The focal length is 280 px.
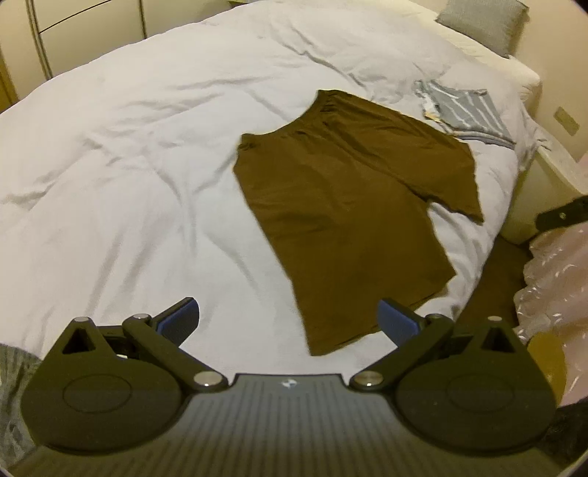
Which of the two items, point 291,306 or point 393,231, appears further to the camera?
point 393,231

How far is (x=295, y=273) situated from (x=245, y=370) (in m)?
0.134

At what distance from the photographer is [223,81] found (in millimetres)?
613

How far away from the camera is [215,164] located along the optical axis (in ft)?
1.516

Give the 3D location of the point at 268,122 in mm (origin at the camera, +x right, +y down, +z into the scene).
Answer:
(-51, -244, 552)

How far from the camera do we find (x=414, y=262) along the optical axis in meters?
0.358

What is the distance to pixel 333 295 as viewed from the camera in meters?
0.323

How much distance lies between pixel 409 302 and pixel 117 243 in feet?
1.376

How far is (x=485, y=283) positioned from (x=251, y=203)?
3.754 ft

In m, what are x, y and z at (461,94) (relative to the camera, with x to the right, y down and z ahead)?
(0.562, -0.464, 0.682)

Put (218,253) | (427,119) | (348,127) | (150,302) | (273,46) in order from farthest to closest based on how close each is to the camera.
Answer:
(273,46), (427,119), (348,127), (218,253), (150,302)

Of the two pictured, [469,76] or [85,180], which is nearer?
[85,180]

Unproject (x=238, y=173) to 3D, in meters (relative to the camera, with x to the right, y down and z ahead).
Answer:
(-0.091, -0.105, 0.450)

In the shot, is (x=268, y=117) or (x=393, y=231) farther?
(x=268, y=117)

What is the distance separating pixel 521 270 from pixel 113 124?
5.712 feet

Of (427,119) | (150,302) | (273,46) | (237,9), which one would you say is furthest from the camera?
(237,9)

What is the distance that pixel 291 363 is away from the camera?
11.25 inches

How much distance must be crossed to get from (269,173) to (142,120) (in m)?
0.327

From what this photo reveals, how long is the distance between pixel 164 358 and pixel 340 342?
0.269 m

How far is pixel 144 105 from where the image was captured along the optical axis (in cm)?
50.9

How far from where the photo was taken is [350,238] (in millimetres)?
366

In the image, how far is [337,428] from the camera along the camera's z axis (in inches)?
1.71

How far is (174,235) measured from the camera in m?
0.368
